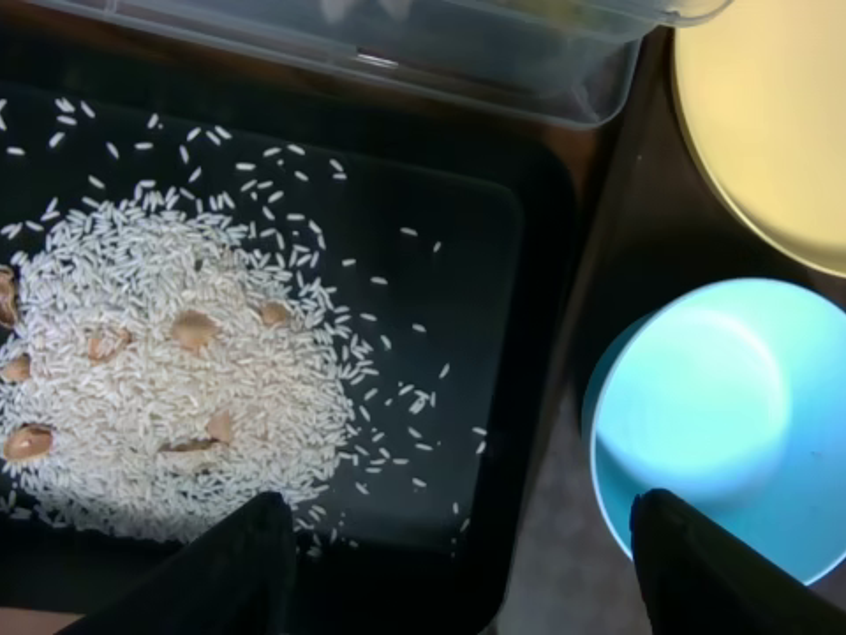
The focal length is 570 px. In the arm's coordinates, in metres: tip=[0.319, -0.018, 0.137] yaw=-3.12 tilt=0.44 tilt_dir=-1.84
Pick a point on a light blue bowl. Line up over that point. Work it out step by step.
Light blue bowl: pixel (742, 411)
Spot straight below the gripper: (410, 389)
Gap right in the image ≈ 0.148 m
Gap up in the image ≈ -0.012 m
Image right, in the arm's axes = (cos(yaw), sin(yaw)) = (cos(-3.12), sin(-3.12)) = (-1.000, -0.022)
Image up, in the arm's axes = (-sin(yaw), cos(yaw)) = (0.022, -1.000)
Move = gap right · image right + gap up · image up = 0.148 · (-1.000, -0.022) + (-0.012) · (0.022, -1.000) = (-0.148, 0.009) m
New position = tip + move = (0.319, -0.018) + (-0.148, 0.009) = (0.171, -0.009) m
Length of the move = √((-0.148)² + 0.009²) = 0.148 m
Lined up before the move (within 0.02 m)? 0.148 ≥ 0.02, so no
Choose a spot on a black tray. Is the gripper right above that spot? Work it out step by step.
Black tray: pixel (460, 184)
Spot straight below the gripper: (410, 389)
Gap right in the image ≈ 0.021 m
Gap up in the image ≈ 0.085 m
Image right, in the arm's axes = (cos(yaw), sin(yaw)) = (cos(-3.12), sin(-3.12)) = (-1.000, -0.022)
Image up, in the arm's axes = (-sin(yaw), cos(yaw)) = (0.022, -1.000)
Move = gap right · image right + gap up · image up = 0.021 · (-1.000, -0.022) + 0.085 · (0.022, -1.000) = (-0.019, -0.085) m
New position = tip + move = (0.319, -0.018) + (-0.019, -0.085) = (0.300, -0.103) m
Length of the move = √((-0.019)² + (-0.085)²) = 0.087 m
Lined up (within 0.02 m)? 0.087 ≥ 0.02, so no
